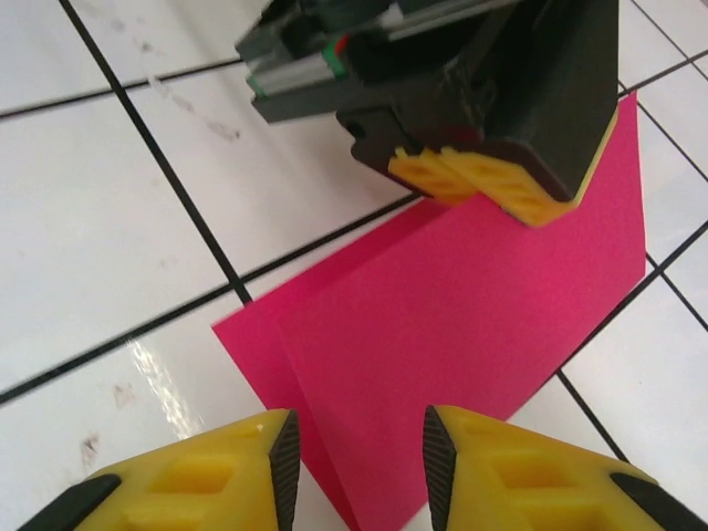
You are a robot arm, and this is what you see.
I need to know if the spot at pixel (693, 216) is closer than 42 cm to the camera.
Yep.
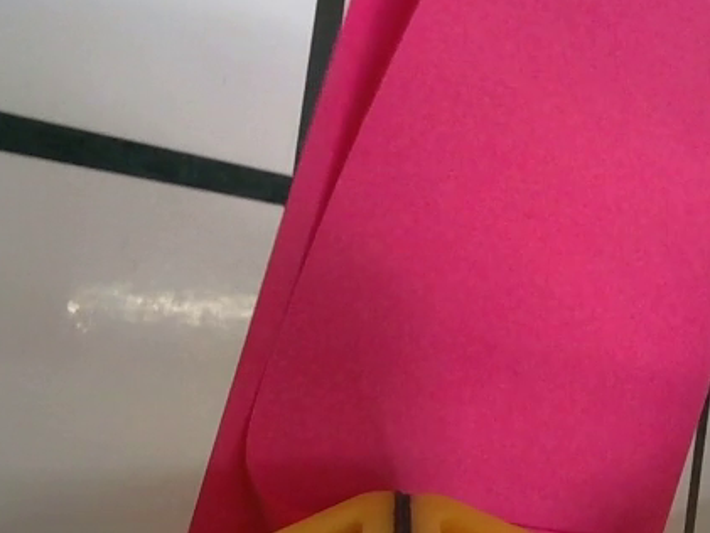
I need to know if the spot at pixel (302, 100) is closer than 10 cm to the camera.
Yep.
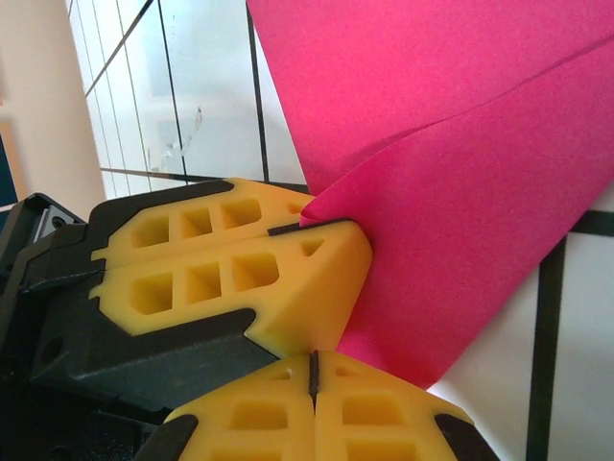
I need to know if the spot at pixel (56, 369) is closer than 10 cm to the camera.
Yep.
